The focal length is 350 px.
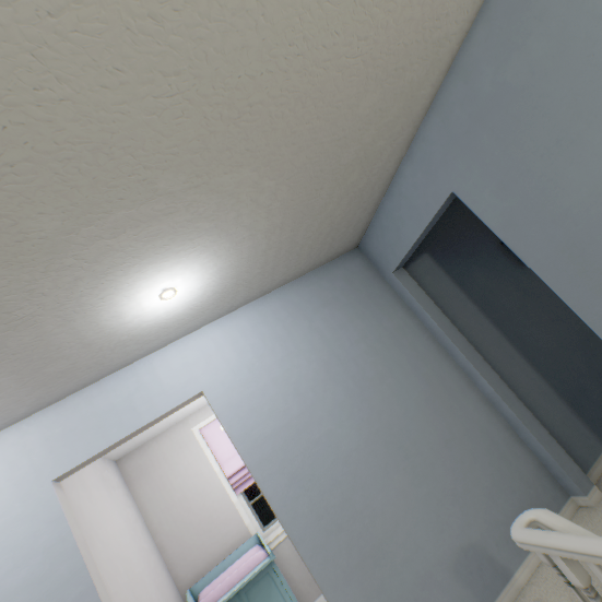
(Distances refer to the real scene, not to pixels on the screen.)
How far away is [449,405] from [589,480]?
102 centimetres

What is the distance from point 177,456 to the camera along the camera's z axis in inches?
160

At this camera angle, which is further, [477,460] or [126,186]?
[477,460]

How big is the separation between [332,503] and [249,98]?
2.16 meters

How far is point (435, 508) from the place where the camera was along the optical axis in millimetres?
2184

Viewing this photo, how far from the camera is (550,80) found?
1483 millimetres

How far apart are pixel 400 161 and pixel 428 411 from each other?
1.75 m

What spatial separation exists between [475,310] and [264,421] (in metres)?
2.03

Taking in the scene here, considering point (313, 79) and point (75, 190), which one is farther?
point (313, 79)

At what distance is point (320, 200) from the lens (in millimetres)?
2083

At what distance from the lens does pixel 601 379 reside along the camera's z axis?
9.44ft

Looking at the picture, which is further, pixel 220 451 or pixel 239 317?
pixel 220 451

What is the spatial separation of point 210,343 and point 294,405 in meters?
0.73

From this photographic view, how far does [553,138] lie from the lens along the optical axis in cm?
156

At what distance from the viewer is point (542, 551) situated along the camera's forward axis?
3.43 feet

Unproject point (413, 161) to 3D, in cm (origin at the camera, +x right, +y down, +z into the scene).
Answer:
(72, -89, 223)

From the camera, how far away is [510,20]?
151cm

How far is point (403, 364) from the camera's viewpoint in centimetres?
263

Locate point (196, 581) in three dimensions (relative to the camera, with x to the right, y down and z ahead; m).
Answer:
(-1.07, 2.88, 3.54)

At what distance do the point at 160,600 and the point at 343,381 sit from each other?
2440 mm

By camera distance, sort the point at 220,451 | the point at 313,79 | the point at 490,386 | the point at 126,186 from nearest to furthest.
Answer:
1. the point at 126,186
2. the point at 313,79
3. the point at 490,386
4. the point at 220,451

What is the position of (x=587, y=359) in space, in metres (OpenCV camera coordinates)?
(2.49, 0.52, 2.95)

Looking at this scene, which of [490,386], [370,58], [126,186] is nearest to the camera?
[126,186]
